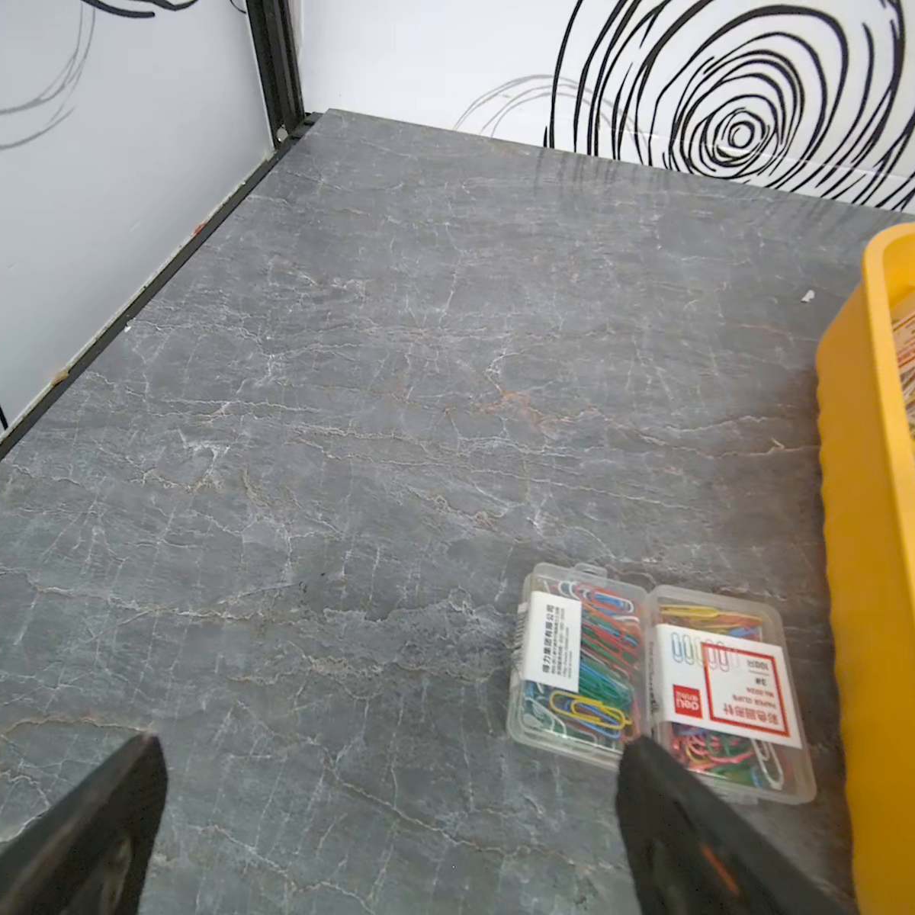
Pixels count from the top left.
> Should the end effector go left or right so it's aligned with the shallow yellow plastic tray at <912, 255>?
Right!
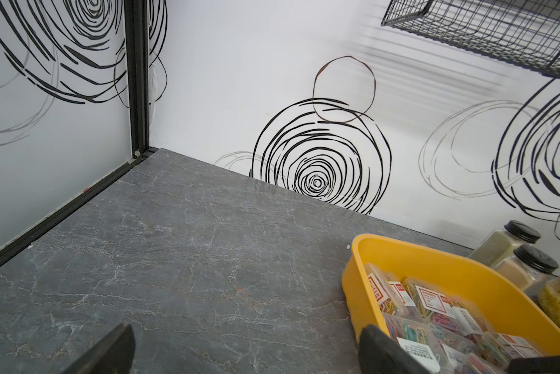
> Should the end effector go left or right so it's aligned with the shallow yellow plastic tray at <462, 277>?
Right!
